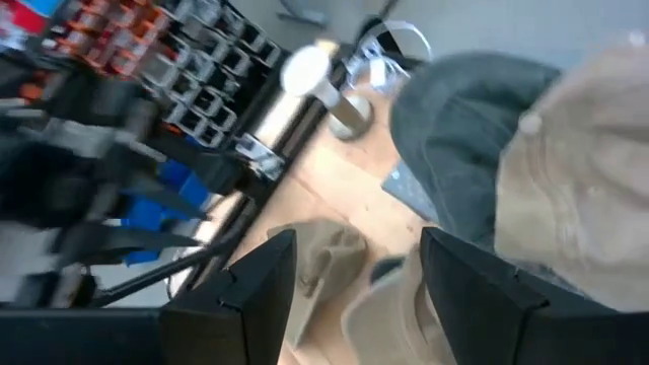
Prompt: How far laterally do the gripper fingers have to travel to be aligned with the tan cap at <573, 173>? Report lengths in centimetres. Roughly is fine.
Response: Right by 16 centimetres

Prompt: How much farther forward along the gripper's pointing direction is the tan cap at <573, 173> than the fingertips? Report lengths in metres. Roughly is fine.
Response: Approximately 0.12 metres

